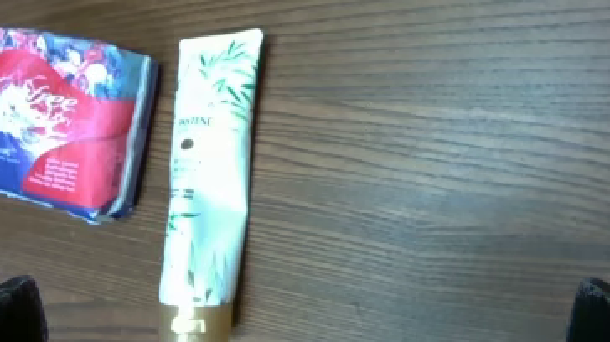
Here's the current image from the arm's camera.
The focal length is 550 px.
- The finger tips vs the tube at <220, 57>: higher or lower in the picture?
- The finger tips are lower in the picture.
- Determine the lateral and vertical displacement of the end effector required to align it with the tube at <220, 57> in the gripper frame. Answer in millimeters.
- The gripper should go 60 millimeters to the left and 55 millimeters down.
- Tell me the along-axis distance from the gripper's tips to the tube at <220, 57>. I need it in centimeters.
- Around 29.0 centimeters to go.
